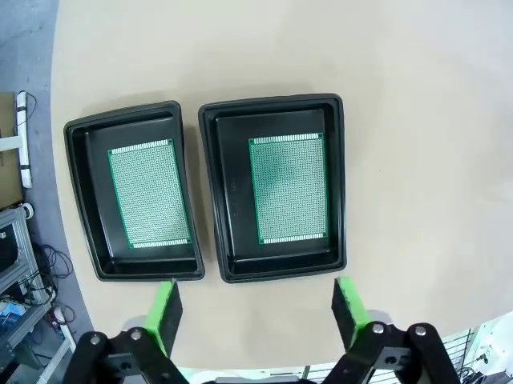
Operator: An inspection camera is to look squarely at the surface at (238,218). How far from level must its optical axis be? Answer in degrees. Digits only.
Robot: 89
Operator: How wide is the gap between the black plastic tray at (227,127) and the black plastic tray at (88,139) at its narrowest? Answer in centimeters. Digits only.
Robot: 1.6
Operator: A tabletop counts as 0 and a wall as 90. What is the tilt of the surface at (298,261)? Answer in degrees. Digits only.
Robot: 80
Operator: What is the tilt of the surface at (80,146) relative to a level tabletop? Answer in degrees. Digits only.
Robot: 81
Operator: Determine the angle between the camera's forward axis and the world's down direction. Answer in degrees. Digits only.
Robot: 14
